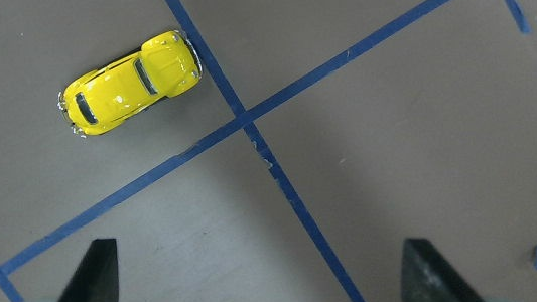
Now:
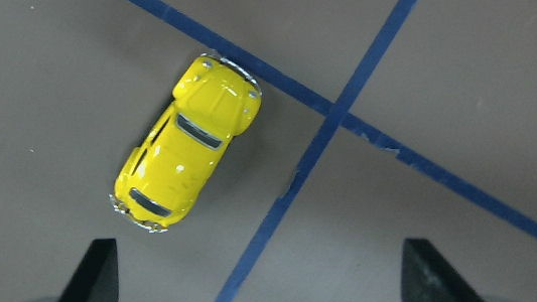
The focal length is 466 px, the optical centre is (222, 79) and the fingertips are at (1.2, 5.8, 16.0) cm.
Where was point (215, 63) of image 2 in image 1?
[180, 40]
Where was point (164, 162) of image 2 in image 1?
[111, 85]
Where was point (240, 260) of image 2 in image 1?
[123, 188]
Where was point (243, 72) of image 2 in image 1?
[196, 57]
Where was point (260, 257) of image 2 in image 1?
[139, 192]
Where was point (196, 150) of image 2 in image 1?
[138, 89]
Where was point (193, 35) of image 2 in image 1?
[176, 15]
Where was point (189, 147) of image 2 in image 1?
[134, 84]
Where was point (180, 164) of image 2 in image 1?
[121, 95]
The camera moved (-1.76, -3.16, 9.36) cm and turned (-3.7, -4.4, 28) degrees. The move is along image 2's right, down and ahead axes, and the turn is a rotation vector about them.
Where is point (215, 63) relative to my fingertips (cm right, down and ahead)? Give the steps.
Match in image 1: (180, 40)
Lens distortion: small
With the camera's turn undone = (180, 40) rotated by (3.7, 4.4, -28) degrees = (194, 27)
Shift in y = 27 - 63 = -36 px
Pixels from centre = 27 - 79 = -52 px
Depth = (focal length · move down - pixels from centre · move ahead) / shift = (466 · (-3.16) - (-52) · 9.36) / (-36) = (-1472.56 - (-486.72)) / (-36) = -985.84 / (-36) = 27.4 cm
Right of the camera = (x - centre x) · depth / focal length = (215 - 222) · 27.4 / 466 = -0.4 cm
Down from the camera = (y - centre y) · depth / focal length = (63 - 79) · 27.4 / 466 = -0.9 cm
From the fingertips = (right, down, depth) - fingertips = (-0.4, -0.9, 27.4) - (1.2, 5.8, 16.0) = (-1.6, -6.7, 11.4) cm
Between the fingers? no
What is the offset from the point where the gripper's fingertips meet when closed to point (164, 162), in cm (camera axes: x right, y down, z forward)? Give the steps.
Match in image 1: (111, 85)
Lens distortion: small
With the camera's turn undone = (111, 85) rotated by (3.7, 4.4, -28) degrees = (155, 98)
Shift in y = 98 - 162 = -64 px
Pixels from centre = 98 - 79 = 19 px
Depth = (focal length · move down - pixels from centre · move ahead) / shift = (466 · (-3.16) - 19 · 9.36) / (-64) = (-1472.56 - 177.84) / (-64) = -1650.4 / (-64) = 25.8 cm
Right of the camera = (x - centre x) · depth / focal length = (164 - 222) · 25.8 / 466 = -3.2 cm
Down from the camera = (y - centre y) · depth / focal length = (162 - 79) · 25.8 / 466 = 4.6 cm
From the fingertips = (right, down, depth) - fingertips = (-3.2, 4.6, 25.8) - (1.2, 5.8, 16.0) = (-4.4, -1.2, 9.8) cm
Between the fingers? no
